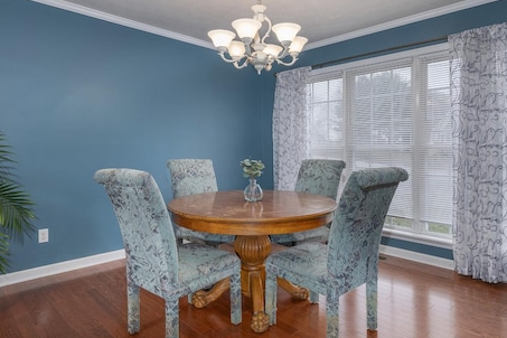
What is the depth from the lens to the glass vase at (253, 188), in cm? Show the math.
Edges: (253, 178), (253, 202)
True size across the view ≈ 17.8 cm
Size in the image = 202 - 178 = 24 px
Focal length ≈ 330 px
Distance = focal length * true size / size in the image = 330 * 17.8 / 24 = 244.8 cm
